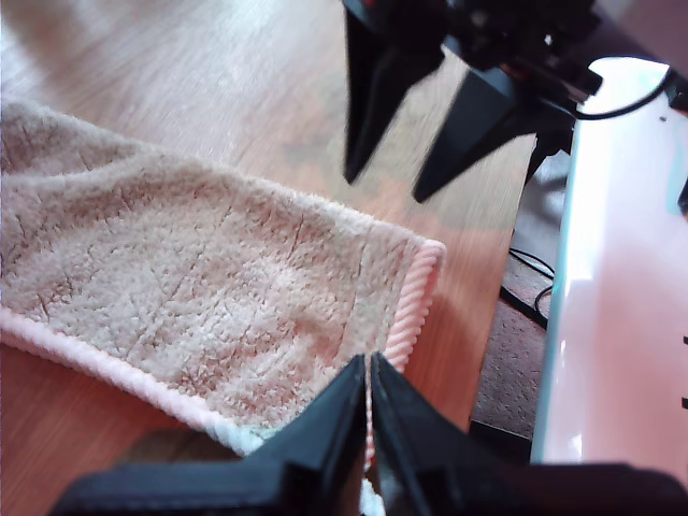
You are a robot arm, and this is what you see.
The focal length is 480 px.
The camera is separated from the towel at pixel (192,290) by 24.4 cm.
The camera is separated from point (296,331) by 23.6 cm.
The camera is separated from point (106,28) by 38.8 cm.
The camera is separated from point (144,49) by 37.3 cm.
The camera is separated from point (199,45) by 38.0 cm.
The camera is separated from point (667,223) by 29.4 cm.
